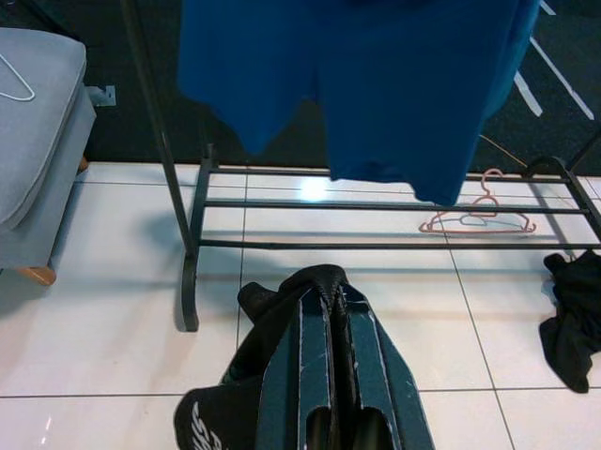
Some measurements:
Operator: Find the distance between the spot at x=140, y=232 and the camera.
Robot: About 95.4 centimetres from the camera.
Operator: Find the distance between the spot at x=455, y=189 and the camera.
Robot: About 46.6 centimetres from the camera.
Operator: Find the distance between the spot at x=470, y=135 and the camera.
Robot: About 40.7 centimetres from the camera.
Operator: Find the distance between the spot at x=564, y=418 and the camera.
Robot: About 84.0 centimetres from the camera.
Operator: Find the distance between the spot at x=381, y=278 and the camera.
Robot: About 96.5 centimetres from the camera.
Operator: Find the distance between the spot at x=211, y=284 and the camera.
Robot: About 90.0 centimetres from the camera.
